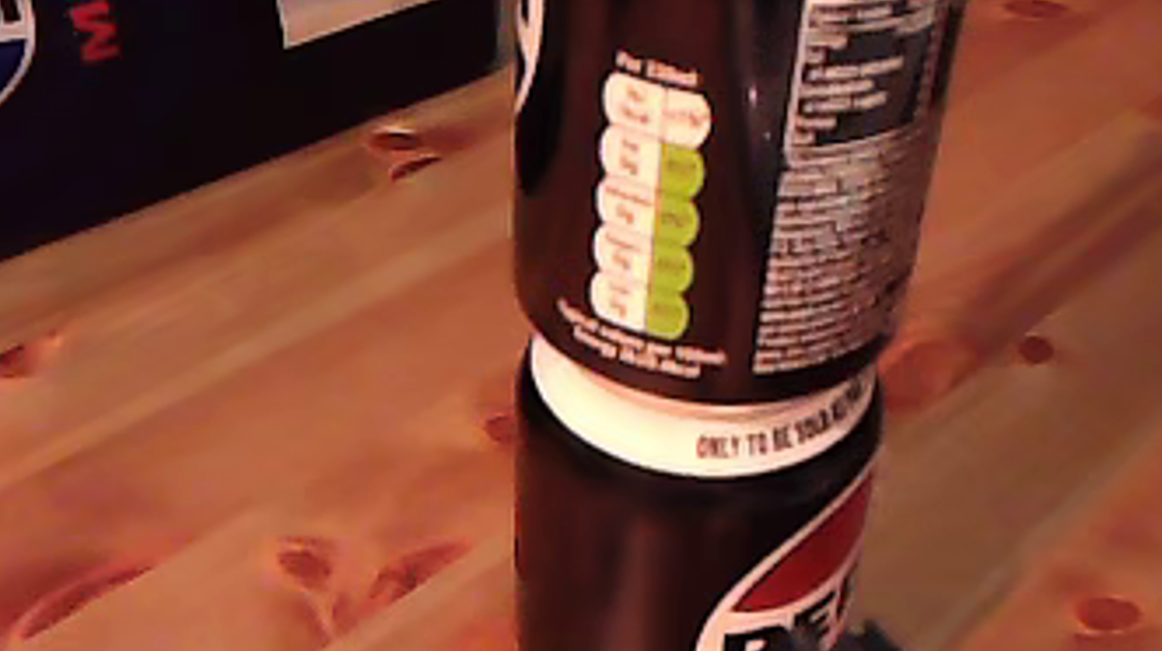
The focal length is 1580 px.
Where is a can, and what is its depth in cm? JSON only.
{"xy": [687, 537], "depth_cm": 25.6}
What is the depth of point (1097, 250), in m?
0.50
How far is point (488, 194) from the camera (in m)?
0.50
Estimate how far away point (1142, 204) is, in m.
0.53
